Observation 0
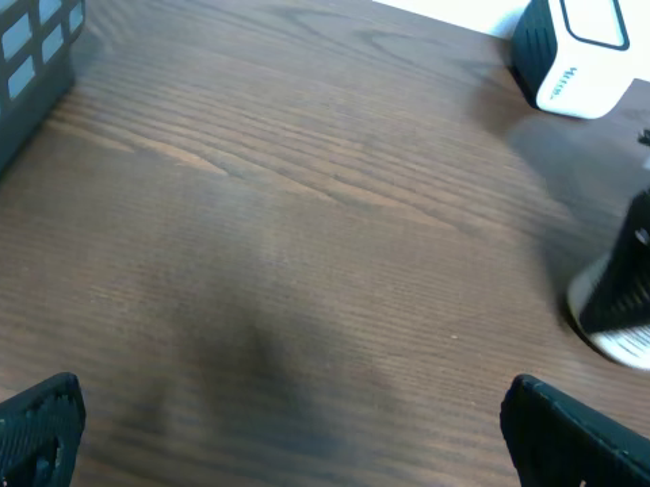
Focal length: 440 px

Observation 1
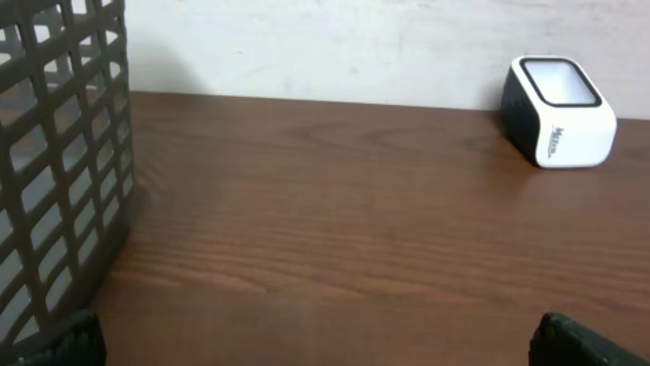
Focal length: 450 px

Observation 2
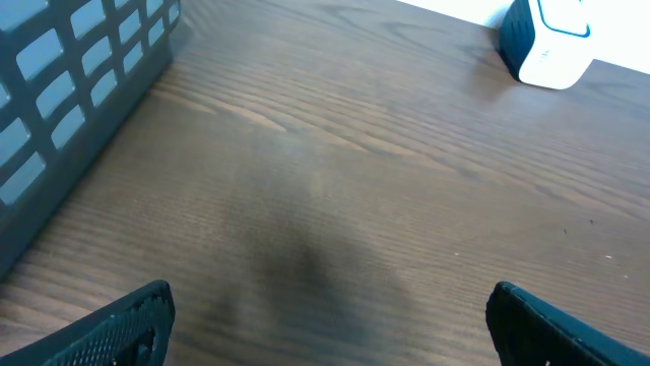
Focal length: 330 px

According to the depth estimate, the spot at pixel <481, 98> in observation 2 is 382 mm from the camera.
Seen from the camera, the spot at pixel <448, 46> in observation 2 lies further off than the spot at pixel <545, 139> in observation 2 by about 85 mm.
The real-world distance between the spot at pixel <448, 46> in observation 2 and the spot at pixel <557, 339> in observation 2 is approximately 451 mm.
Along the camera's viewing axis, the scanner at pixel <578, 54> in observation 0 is 415 mm out.
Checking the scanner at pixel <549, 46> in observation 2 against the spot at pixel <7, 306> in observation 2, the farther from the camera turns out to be the scanner at pixel <549, 46> in observation 2.
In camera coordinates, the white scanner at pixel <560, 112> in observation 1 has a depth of 460 mm.
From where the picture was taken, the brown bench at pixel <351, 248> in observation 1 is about 364 mm away.
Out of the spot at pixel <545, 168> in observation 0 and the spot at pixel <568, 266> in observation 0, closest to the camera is the spot at pixel <568, 266> in observation 0.
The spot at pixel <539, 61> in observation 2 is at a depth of 401 mm.
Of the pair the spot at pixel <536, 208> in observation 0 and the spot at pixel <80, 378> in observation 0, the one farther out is the spot at pixel <536, 208> in observation 0.
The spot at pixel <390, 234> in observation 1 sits 380 mm from the camera.
